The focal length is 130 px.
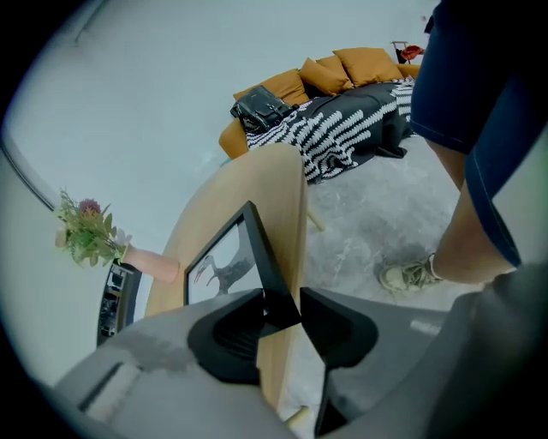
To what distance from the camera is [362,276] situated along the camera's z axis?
0.444 meters

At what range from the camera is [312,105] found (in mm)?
628

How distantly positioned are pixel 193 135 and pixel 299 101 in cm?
98.0

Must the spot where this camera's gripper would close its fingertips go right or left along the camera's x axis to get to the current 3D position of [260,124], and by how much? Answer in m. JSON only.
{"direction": "left", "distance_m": 0.107}

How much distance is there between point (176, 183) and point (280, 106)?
3.181 ft

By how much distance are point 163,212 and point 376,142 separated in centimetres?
144.7

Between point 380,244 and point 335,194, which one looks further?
point 335,194

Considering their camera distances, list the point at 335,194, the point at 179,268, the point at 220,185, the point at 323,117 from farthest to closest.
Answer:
the point at 335,194, the point at 323,117, the point at 220,185, the point at 179,268

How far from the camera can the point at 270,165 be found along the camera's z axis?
289 millimetres

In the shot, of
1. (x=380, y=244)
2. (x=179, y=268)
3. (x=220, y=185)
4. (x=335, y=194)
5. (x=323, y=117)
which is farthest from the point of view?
(x=335, y=194)

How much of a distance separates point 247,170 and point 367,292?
610 mm

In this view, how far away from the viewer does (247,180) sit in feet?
1.002

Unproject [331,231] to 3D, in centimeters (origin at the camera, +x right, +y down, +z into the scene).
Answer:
(26.9, 5.3, 60.4)

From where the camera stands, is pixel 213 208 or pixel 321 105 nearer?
pixel 213 208

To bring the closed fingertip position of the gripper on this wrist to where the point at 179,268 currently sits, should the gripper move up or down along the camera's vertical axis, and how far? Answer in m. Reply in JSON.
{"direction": "down", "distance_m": 0.065}

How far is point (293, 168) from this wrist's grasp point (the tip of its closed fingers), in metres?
0.207

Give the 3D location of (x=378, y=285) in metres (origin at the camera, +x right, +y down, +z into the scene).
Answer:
(0.396, 0.253, 0.395)

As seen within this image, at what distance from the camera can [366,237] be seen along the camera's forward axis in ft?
1.657

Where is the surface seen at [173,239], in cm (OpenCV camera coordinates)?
(-36.9, 6.6, 38.7)

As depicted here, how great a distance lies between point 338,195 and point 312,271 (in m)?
0.435

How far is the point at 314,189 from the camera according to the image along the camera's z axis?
30.77 inches

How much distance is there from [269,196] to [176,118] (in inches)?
54.47

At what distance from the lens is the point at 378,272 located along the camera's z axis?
1.377 ft

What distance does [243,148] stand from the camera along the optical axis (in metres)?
0.656

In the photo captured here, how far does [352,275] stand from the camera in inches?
18.37

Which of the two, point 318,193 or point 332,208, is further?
point 318,193

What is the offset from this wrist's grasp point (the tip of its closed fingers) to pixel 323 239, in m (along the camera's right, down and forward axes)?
(0.218, 0.037, 0.498)
